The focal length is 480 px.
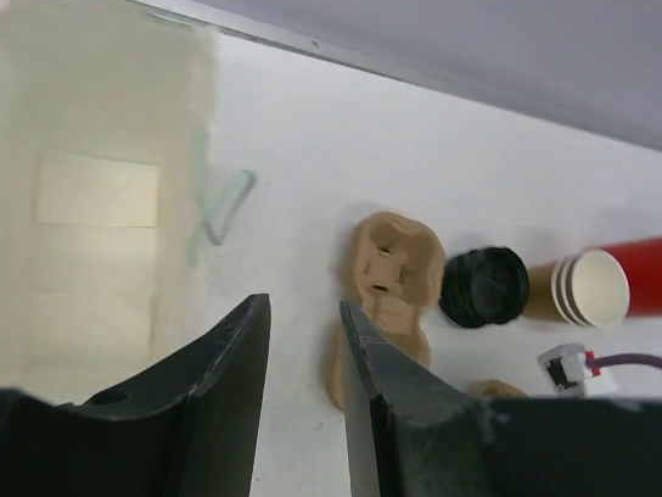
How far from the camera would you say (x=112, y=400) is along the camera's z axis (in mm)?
71

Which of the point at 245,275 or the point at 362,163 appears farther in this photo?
the point at 362,163

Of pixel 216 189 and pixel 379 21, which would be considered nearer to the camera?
pixel 216 189

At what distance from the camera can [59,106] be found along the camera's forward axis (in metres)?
0.35

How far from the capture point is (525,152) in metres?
0.70

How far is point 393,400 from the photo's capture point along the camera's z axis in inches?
2.87

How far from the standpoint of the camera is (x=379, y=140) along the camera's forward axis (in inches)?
23.93

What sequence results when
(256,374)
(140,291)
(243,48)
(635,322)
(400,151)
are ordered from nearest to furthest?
1. (256,374)
2. (140,291)
3. (243,48)
4. (400,151)
5. (635,322)

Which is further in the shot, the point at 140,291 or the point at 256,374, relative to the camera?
the point at 140,291

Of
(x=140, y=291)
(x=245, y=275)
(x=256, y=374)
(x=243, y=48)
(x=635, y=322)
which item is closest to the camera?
(x=256, y=374)

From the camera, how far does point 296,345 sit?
526mm

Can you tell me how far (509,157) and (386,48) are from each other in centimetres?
23.4

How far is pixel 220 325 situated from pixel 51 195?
0.42 m

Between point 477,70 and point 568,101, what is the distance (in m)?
0.16

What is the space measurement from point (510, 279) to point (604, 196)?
0.959 feet

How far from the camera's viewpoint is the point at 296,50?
0.59m

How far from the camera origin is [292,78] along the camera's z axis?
57.5 centimetres

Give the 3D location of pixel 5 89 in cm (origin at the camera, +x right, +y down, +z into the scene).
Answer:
(-18.7, -9.1, 26.7)

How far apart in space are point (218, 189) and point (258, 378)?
0.42 m

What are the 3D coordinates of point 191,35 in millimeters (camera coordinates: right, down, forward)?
(-79, -120, 269)

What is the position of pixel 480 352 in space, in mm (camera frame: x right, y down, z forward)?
(191, 133, 616)

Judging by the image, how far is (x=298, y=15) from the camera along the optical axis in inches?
22.25

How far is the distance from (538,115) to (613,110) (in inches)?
4.33
